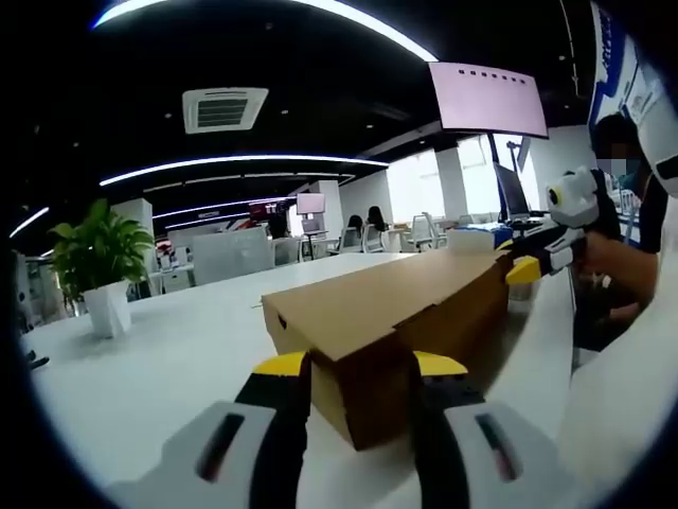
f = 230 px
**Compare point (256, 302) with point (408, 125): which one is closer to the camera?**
point (256, 302)

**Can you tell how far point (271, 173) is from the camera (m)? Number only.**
5.11

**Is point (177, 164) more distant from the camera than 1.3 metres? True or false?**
True

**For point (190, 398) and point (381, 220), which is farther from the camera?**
point (381, 220)

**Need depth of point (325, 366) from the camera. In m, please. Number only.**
0.10

